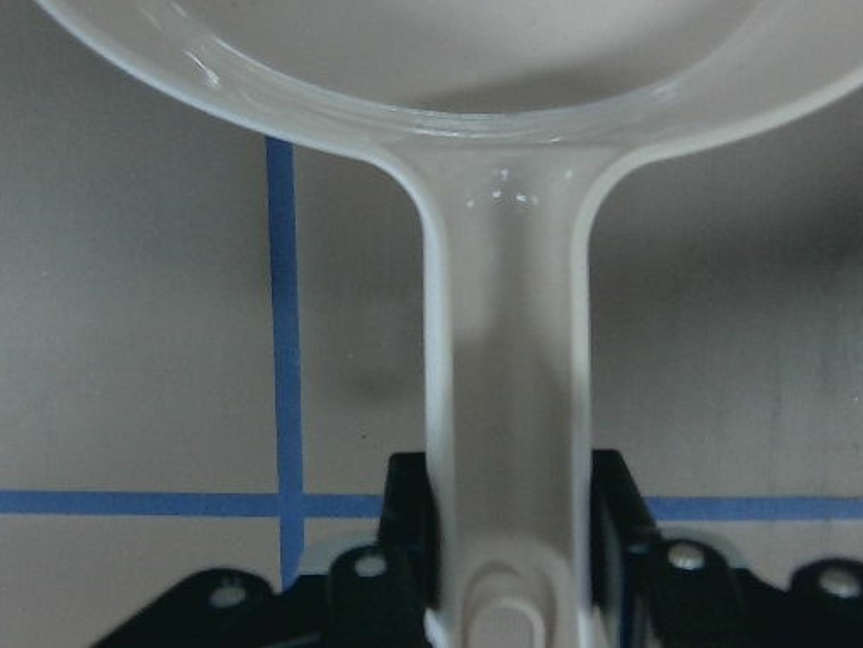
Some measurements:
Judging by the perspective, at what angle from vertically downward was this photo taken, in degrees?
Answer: ~11 degrees
